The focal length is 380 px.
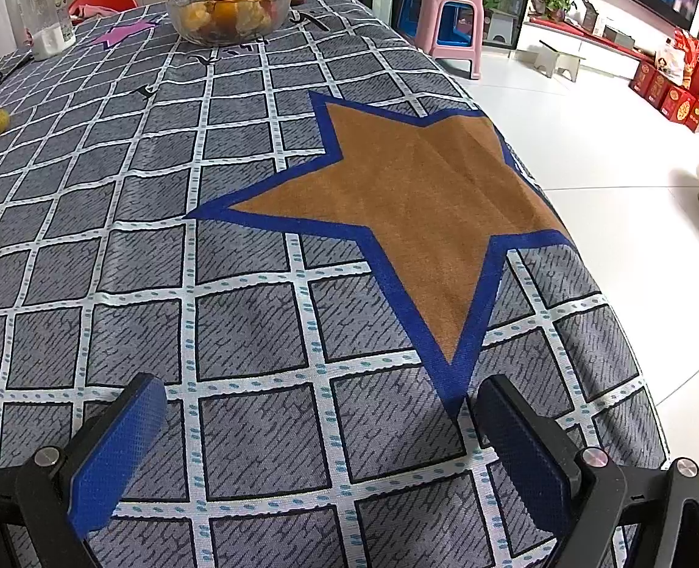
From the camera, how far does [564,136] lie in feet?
4.287

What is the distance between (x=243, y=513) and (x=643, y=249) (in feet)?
4.378

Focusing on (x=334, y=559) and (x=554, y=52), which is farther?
(x=554, y=52)

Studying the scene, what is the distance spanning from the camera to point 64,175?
16.8 cm

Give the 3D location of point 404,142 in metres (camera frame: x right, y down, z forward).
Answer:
(0.030, -0.075, 0.189)

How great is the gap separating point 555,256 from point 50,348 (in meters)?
0.208

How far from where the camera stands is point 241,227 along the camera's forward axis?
0.498 feet

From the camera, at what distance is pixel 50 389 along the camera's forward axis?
101mm

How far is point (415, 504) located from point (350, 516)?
0.019m

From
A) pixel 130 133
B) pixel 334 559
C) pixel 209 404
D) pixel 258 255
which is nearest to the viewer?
pixel 334 559

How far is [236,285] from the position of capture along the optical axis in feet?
0.444

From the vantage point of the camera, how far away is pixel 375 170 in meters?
0.176

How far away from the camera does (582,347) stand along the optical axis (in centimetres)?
12.0

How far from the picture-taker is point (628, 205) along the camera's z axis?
1082 mm

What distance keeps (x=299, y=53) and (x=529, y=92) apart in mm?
1742

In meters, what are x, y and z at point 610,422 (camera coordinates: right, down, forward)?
(0.093, 0.049, 0.103)

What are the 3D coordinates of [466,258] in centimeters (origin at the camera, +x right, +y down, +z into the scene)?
(4.7, -1.0, 14.5)

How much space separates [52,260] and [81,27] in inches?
21.46

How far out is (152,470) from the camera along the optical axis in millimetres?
94

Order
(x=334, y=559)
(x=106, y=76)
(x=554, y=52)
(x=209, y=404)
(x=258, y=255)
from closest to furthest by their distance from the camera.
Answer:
1. (x=334, y=559)
2. (x=209, y=404)
3. (x=258, y=255)
4. (x=106, y=76)
5. (x=554, y=52)

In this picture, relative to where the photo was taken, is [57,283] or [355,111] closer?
[57,283]

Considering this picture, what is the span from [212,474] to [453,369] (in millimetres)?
83
